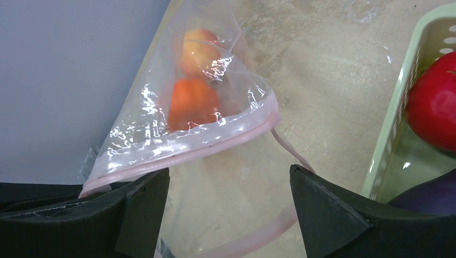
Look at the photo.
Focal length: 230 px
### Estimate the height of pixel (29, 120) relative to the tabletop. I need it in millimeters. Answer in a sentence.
Measured up from the tabletop, pixel (29, 120) is at 134 millimeters.

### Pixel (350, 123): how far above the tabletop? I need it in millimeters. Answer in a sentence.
Pixel (350, 123) is 0 millimeters above the tabletop.

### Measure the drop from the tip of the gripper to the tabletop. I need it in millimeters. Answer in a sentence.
The tool tip's height over the tabletop is 154 millimeters.

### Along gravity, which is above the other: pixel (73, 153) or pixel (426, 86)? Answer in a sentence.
Of pixel (73, 153) and pixel (426, 86), pixel (426, 86) is higher.

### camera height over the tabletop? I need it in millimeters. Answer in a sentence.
The camera is 280 millimeters above the tabletop.

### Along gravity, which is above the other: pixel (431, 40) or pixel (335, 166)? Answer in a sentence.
Of pixel (431, 40) and pixel (335, 166), pixel (431, 40) is higher.

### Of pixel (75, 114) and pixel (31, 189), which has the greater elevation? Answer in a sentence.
The one that's higher is pixel (31, 189).

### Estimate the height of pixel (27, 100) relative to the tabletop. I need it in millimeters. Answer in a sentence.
Relative to the tabletop, the height of pixel (27, 100) is 147 millimeters.

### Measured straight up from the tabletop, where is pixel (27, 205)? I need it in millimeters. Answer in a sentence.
Measured up from the tabletop, pixel (27, 205) is at 237 millimeters.

